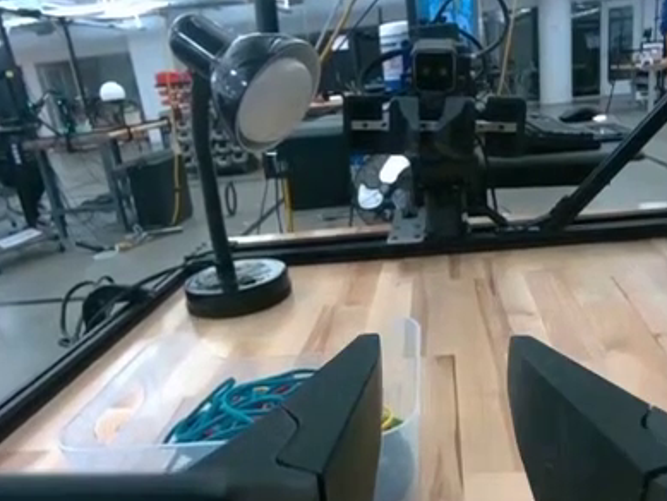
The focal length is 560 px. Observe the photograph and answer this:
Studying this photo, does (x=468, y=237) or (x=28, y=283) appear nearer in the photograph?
(x=468, y=237)

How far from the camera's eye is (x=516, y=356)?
0.312 ft

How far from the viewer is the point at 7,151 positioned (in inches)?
141.28

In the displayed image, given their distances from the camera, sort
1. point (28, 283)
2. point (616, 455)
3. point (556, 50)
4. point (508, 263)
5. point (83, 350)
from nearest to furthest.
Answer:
point (616, 455), point (83, 350), point (508, 263), point (28, 283), point (556, 50)

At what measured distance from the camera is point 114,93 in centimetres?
387.5

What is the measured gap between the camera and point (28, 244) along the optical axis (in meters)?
3.504

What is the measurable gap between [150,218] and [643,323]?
3.423 meters

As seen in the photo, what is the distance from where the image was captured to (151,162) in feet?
11.427

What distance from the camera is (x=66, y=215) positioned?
149.51 inches

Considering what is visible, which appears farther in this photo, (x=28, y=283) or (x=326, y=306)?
(x=28, y=283)

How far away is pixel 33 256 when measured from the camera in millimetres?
3330

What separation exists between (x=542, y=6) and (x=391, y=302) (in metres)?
3.292

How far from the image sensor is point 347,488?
0.070m

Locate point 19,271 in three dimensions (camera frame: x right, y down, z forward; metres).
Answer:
(-1.647, 0.116, 3.127)

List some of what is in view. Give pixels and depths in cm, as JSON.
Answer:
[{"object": "bin", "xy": [117, 426], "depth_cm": 39.4}]

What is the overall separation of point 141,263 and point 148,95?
145.0cm

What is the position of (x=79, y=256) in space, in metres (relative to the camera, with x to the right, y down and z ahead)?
(-1.381, 0.035, 3.220)

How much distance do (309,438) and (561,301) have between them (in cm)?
46.9
